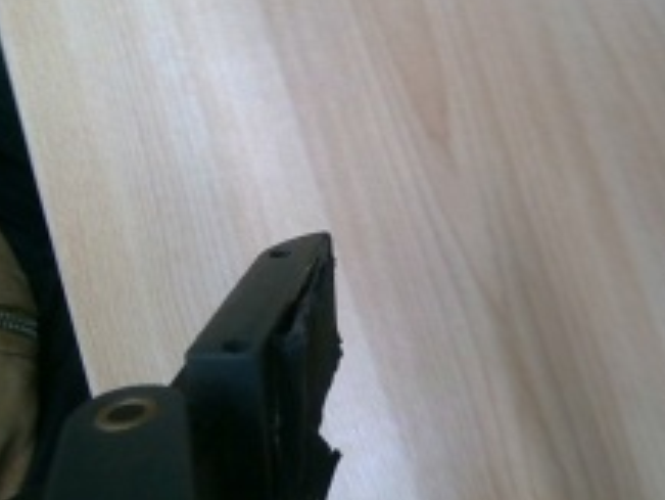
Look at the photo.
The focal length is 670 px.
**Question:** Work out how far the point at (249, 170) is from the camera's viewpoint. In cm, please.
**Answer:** about 20.2 cm

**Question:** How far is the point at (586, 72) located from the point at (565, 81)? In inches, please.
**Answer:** about 0.3 in

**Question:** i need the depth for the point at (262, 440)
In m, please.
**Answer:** about 0.074 m

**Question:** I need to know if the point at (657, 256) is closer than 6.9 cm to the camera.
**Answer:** nope

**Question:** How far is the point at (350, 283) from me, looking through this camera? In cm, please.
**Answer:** about 19.0 cm

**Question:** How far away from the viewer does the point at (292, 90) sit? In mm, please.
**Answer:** about 202 mm

